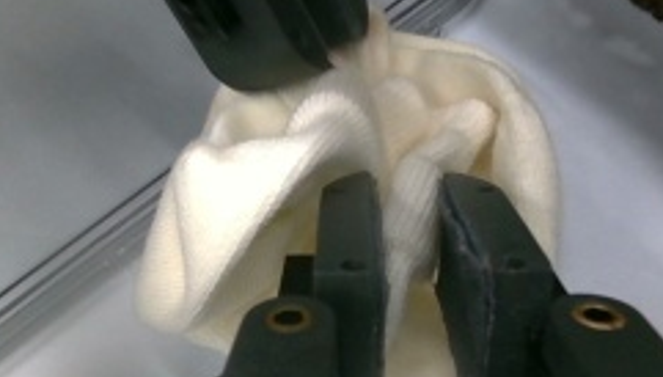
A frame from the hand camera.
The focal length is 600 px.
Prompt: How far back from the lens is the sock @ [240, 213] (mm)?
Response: Looks like 89 mm.

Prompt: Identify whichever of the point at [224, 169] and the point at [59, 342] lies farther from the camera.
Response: the point at [59, 342]

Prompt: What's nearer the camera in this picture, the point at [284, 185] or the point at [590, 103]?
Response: The point at [284, 185].

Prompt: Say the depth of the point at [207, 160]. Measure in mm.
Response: I'd say 93 mm.

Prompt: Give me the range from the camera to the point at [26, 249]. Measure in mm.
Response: About 151 mm from the camera.

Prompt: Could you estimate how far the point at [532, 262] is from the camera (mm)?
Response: Close to 67 mm.

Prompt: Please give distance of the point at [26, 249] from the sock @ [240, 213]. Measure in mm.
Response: My estimate is 88 mm.

